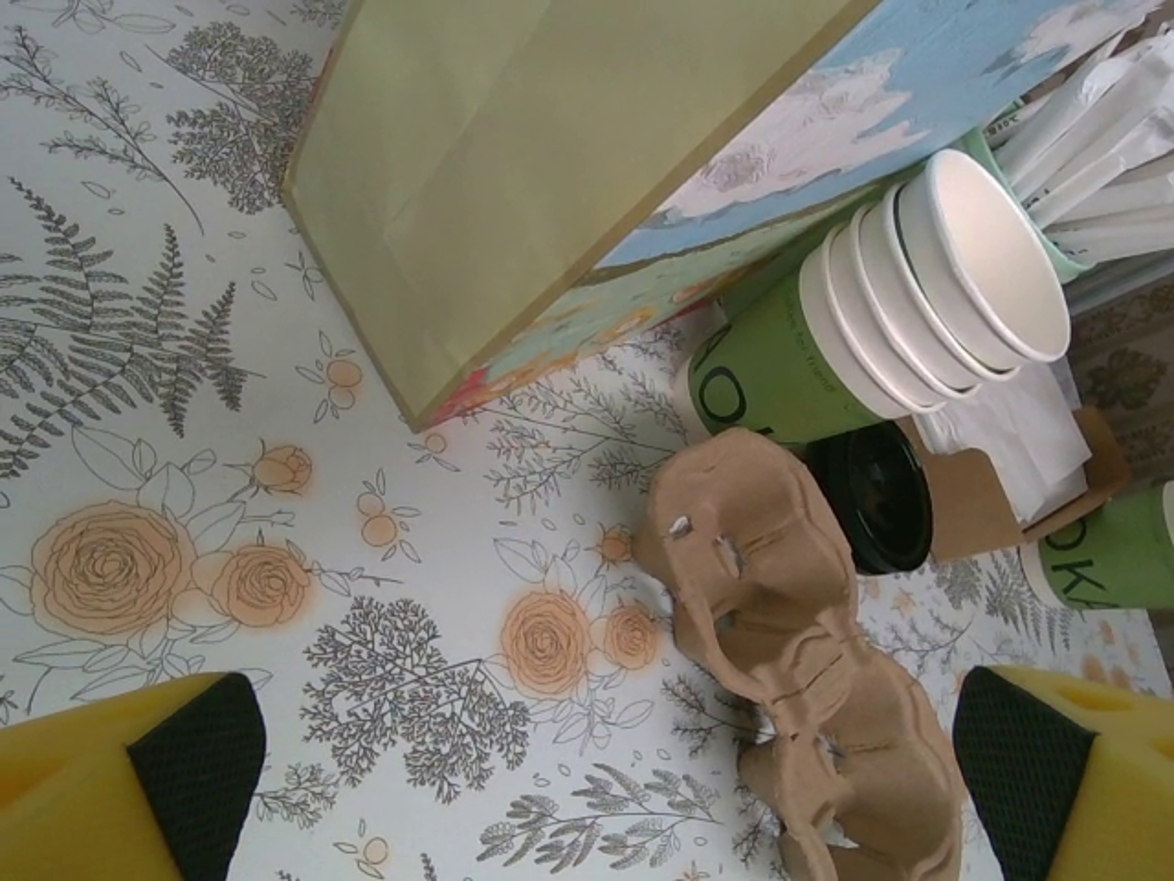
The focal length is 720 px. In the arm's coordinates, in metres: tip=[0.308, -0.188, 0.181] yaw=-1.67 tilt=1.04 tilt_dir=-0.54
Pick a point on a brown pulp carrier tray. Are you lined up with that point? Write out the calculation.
Brown pulp carrier tray: pixel (743, 540)
Spot straight below the gripper: (288, 752)
Gap right in the image ≈ 0.190 m
Gap up in the image ≈ 0.095 m
Image right, in the arm's axes = (cos(yaw), sin(yaw)) = (cos(-1.67), sin(-1.67)) = (-0.099, -0.995)
Image up, in the arm's axes = (-sin(yaw), cos(yaw)) = (0.995, -0.099)
Move = gap right × image right + gap up × image up = 0.190 × (-0.099, -0.995) + 0.095 × (0.995, -0.099) = (0.076, -0.198) m
New position = tip + move = (0.308, -0.188) + (0.076, -0.198) = (0.384, -0.386) m
Distance to move = √(0.076² + (-0.198)²) = 0.212 m
Lined up (within 0.02 m)? 0.212 ≥ 0.02, so no
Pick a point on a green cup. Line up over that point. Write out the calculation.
Green cup: pixel (760, 375)
Spot straight below the gripper: (288, 752)
Gap right in the image ≈ 0.158 m
Gap up in the image ≈ 0.152 m
Image right, in the arm's axes = (cos(yaw), sin(yaw)) = (cos(-1.67), sin(-1.67)) = (-0.099, -0.995)
Image up, in the arm's axes = (-sin(yaw), cos(yaw)) = (0.995, -0.099)
Move = gap right × image right + gap up × image up = 0.158 × (-0.099, -0.995) + 0.152 × (0.995, -0.099) = (0.136, -0.172) m
New position = tip + move = (0.308, -0.188) + (0.136, -0.172) = (0.444, -0.360) m
Distance to move = √(0.136² + (-0.172)²) = 0.219 m
Already lined up (within 0.02 m)? 0.219 ≥ 0.02, so no
